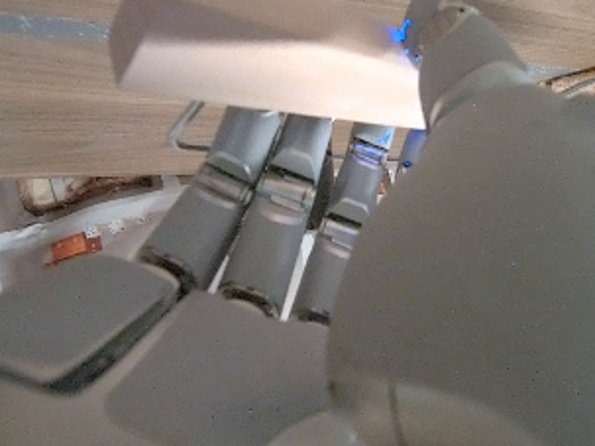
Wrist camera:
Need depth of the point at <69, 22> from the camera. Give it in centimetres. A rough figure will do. 29 centimetres
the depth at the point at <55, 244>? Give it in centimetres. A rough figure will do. 51 centimetres
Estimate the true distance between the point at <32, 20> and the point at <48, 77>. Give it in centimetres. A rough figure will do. 6 centimetres
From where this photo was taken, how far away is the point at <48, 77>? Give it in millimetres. 336 millimetres
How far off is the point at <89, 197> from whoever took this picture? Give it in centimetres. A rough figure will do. 53 centimetres
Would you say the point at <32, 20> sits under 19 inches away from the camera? yes
